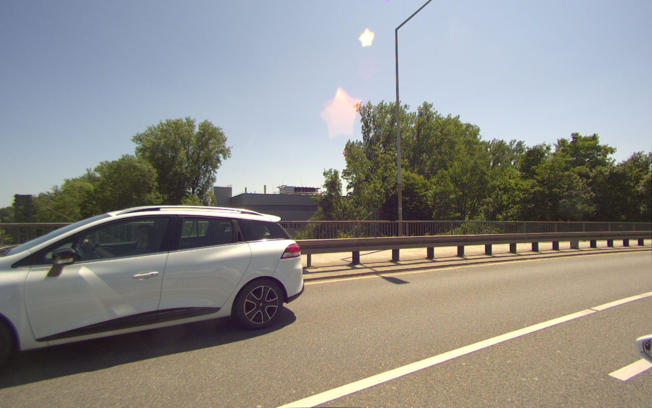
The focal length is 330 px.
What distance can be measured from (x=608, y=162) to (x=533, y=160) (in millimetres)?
6439

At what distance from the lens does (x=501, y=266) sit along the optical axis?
8.82 m

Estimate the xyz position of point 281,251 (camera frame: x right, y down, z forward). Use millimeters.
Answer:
(-598, 547, 4272)

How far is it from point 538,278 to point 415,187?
4052 centimetres

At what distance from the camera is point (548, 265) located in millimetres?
9078

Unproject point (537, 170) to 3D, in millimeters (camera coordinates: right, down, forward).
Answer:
(18334, -3052, 29393)

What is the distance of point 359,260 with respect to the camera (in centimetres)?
853

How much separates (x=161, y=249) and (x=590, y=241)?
1780 centimetres

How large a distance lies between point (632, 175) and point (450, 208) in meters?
18.4

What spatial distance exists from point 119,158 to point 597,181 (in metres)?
81.8

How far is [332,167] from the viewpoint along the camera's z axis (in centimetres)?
4511

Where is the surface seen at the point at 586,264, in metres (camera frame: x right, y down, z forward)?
(7.20, 1.55, 9.31)

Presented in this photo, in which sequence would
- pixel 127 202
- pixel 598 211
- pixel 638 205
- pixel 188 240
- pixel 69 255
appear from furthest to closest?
pixel 127 202, pixel 598 211, pixel 638 205, pixel 188 240, pixel 69 255

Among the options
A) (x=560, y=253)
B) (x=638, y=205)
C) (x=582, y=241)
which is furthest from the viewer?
(x=638, y=205)

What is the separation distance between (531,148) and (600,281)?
2907 centimetres

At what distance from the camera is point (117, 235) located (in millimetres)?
3459

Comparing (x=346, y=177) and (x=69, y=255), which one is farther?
(x=346, y=177)

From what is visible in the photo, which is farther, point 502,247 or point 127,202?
point 127,202

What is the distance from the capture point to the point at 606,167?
84.5 ft

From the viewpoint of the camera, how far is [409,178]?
158 ft

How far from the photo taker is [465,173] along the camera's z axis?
4330 cm

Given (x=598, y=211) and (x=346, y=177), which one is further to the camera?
(x=346, y=177)

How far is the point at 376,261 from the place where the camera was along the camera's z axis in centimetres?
851
